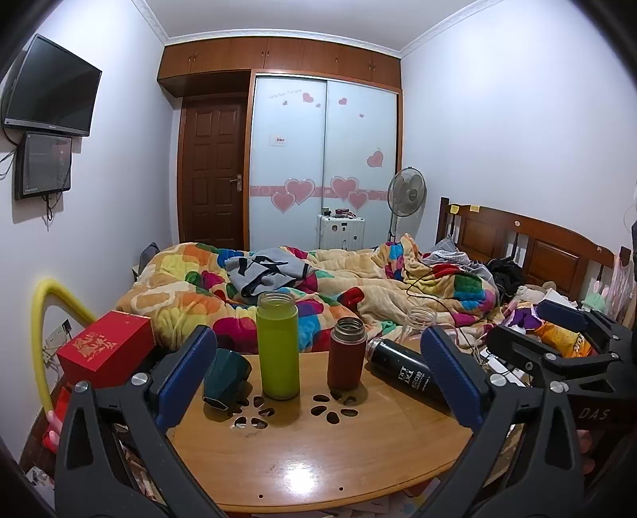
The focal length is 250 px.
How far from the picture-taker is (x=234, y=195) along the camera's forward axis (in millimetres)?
2740

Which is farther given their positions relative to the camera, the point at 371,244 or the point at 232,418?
the point at 371,244

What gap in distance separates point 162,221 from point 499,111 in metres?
3.271

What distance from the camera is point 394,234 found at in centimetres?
238.0

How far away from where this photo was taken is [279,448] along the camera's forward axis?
0.869 feet

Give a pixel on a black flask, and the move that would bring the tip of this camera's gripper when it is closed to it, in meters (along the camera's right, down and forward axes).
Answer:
[405,372], offset (0.155, 0.170, 0.249)

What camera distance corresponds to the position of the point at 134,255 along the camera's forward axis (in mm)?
1715

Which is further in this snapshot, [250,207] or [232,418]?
[250,207]

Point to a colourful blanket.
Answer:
[318, 287]

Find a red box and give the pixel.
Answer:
[106,349]

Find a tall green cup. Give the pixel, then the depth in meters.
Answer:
(277, 344), 0.336 meters

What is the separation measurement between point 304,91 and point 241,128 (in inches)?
36.54

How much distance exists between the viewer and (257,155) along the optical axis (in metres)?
2.133

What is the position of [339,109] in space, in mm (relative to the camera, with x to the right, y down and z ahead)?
(212, -1471, 2119)

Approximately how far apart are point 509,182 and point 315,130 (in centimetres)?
176.4

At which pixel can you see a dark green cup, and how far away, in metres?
(224, 378), 0.328 metres

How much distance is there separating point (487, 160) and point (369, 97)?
1.461 metres

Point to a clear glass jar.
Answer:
(418, 323)

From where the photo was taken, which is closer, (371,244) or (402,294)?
(402,294)

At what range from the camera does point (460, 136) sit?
148.2 centimetres

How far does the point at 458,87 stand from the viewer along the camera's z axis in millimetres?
1352

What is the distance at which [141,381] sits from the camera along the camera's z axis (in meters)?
0.066

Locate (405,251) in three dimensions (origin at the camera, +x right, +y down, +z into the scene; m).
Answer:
(0.431, -0.028, 1.162)
